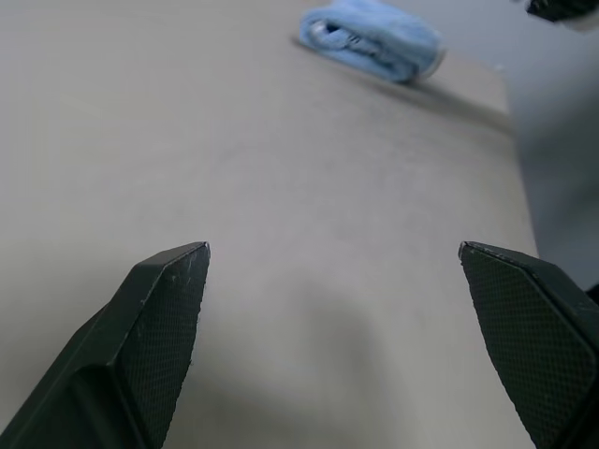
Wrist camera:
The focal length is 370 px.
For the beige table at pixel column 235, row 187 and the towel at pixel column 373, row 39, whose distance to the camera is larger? towel
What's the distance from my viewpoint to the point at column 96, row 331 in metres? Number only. 0.061
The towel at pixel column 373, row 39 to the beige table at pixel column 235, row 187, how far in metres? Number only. 0.290
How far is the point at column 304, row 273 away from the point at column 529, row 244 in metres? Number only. 0.179
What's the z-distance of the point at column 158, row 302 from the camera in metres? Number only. 0.069
